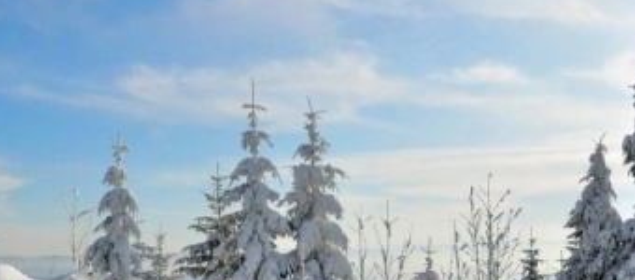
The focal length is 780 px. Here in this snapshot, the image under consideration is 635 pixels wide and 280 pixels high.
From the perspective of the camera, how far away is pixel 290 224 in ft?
69.6

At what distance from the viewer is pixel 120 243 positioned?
23.7m

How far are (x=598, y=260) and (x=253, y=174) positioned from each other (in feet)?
33.3

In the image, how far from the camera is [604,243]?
22.2m

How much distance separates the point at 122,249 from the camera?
77.5ft

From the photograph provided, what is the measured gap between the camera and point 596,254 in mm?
22616

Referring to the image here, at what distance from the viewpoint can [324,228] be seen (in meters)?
21.0

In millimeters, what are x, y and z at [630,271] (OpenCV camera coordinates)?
(7568, 3187, 18539)

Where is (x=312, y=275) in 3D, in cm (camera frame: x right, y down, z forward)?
(-12, 358, 2062)

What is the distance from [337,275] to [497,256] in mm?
5932

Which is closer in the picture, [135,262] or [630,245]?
[630,245]

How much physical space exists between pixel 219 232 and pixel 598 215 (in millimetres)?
12282

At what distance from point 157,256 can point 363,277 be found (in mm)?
18083

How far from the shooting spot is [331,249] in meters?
21.1

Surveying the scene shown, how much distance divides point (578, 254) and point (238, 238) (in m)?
10.8

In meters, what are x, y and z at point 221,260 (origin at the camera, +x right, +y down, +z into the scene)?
(-2.95, 3.72, 24.28)

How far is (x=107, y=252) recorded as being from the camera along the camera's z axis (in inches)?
933

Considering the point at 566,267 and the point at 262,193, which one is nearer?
the point at 262,193

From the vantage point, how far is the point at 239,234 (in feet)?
68.3

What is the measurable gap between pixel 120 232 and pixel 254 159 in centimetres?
537
